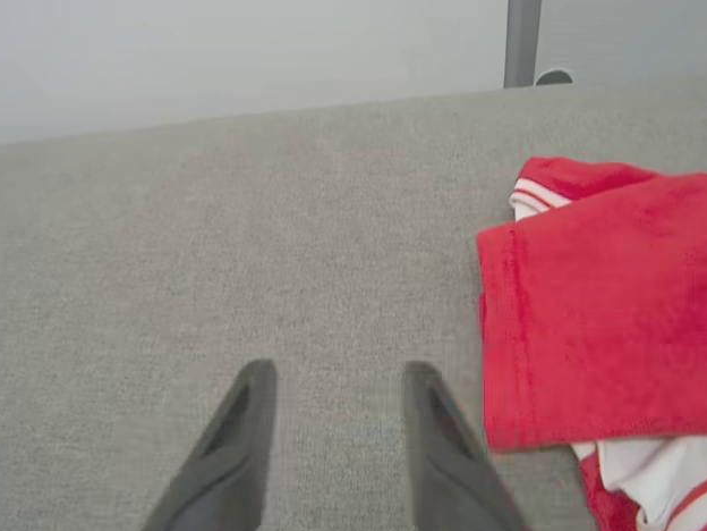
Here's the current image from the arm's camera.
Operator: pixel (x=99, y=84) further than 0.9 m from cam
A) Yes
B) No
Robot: B
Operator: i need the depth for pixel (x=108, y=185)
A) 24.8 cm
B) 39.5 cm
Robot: B
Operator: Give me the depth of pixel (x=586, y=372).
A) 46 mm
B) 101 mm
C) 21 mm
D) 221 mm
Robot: D
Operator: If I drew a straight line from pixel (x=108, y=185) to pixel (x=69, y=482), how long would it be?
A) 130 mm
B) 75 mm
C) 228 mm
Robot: C
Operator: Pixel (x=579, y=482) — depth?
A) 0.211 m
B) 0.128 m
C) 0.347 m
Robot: A
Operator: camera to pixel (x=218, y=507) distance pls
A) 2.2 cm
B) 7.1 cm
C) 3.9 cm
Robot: B
